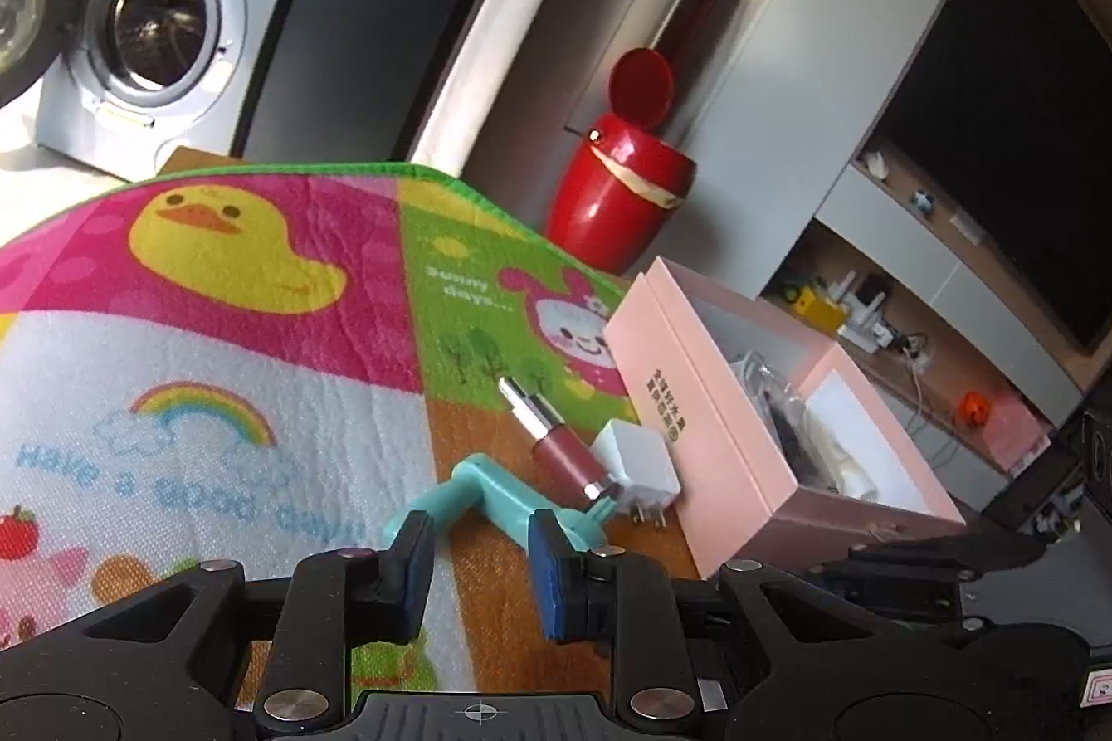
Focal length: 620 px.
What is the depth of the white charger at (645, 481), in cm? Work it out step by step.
Physical size ≈ 5.4 cm
Edge pixels: (615, 419), (664, 518)
Size in pixels = sqrt((664 - 615)^2 + (518 - 419)^2) = 110 px
Distance = focal length * physical size / size in pixels = 620 * 5.4 / 110 = 30.4 cm
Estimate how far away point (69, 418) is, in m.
0.185
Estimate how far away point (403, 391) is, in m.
0.285
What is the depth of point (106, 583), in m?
0.150
